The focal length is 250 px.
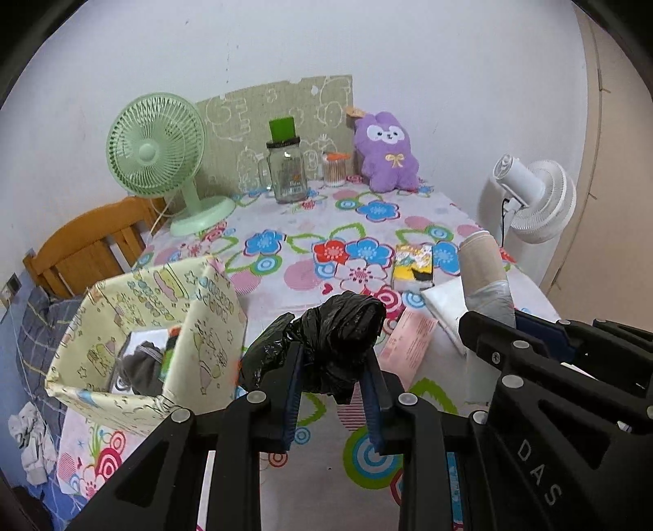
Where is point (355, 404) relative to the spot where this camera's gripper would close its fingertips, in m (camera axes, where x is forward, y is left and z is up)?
(0.072, -0.023, -0.069)

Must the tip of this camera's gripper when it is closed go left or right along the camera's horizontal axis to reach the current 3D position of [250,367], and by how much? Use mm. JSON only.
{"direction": "left", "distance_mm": 42}

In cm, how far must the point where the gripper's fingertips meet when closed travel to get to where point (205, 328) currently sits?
10.7

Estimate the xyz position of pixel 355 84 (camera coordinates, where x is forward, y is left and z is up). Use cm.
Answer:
(47.5, -6.5, 50.0)

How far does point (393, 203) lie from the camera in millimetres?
481

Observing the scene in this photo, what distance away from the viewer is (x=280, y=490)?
0.15 m

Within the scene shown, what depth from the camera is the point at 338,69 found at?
444 mm

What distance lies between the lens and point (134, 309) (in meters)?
0.24

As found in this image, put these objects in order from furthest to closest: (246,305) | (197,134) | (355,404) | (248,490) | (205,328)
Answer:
(197,134) → (246,305) → (355,404) → (205,328) → (248,490)

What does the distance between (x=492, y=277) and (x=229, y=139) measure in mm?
652

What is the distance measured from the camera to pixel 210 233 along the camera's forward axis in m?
0.47

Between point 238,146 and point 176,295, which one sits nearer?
point 176,295

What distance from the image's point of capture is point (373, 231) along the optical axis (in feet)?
1.32

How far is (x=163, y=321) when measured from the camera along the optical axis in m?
0.26

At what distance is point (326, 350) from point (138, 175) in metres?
0.49

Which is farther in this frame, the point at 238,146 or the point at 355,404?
the point at 238,146

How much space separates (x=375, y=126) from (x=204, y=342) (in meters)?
0.57

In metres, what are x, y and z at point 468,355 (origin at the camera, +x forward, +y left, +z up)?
(0.119, -0.076, -0.038)

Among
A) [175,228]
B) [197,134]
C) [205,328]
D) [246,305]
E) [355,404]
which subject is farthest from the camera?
[175,228]

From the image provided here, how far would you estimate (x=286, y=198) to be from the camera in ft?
1.69

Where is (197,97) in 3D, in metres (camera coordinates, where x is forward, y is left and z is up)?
(0.427, 0.328, 0.468)

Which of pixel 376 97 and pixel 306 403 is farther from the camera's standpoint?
pixel 376 97

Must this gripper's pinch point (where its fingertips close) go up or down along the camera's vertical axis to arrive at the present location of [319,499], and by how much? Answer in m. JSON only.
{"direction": "down", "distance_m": 0.129}

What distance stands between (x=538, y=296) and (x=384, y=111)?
56.1cm

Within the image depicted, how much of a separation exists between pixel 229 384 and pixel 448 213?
1.511 feet

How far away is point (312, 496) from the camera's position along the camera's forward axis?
14.3cm

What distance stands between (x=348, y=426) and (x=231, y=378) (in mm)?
114
